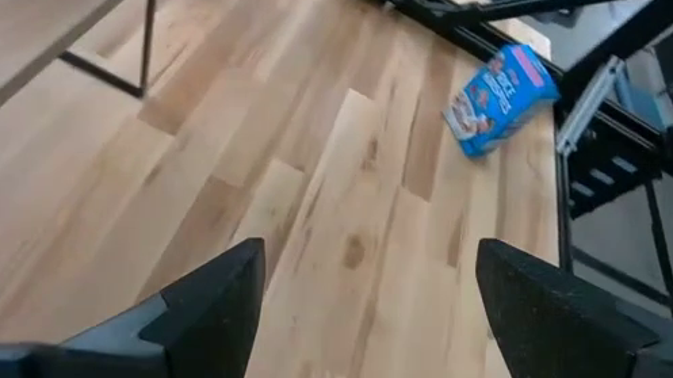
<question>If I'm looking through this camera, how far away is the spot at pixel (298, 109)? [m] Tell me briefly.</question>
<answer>The distance from the camera to the spot at pixel (298, 109) is 0.479 metres.</answer>
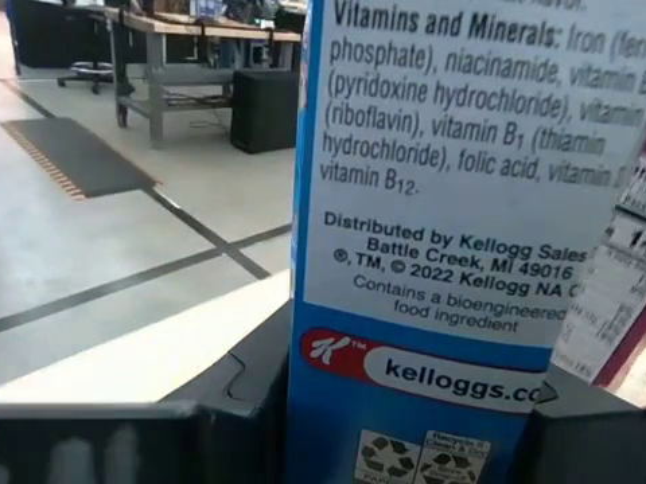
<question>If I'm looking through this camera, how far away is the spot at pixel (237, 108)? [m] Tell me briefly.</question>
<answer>The distance from the camera to the spot at pixel (237, 108) is 3.287 metres.</answer>
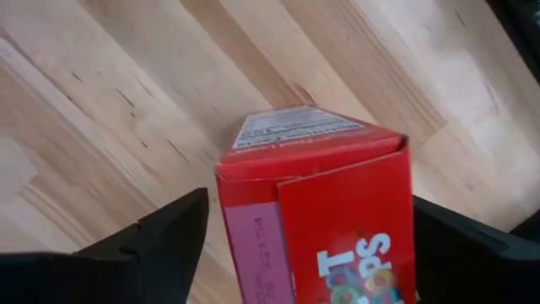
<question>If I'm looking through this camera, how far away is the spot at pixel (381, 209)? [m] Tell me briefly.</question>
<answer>The distance from the camera to the spot at pixel (381, 209) is 0.061 metres.</answer>
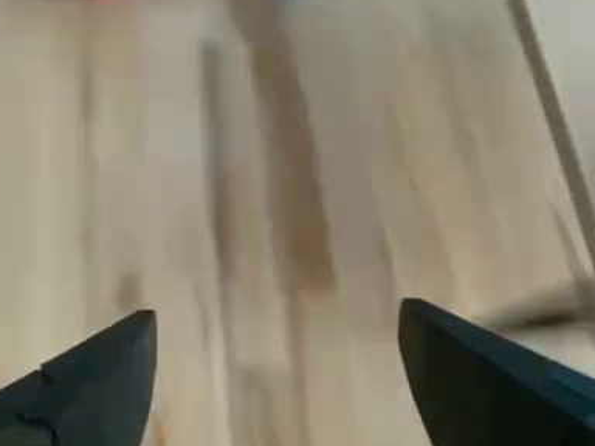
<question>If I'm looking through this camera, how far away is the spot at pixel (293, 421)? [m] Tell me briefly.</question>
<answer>The distance from the camera to the spot at pixel (293, 421) is 0.337 metres.</answer>
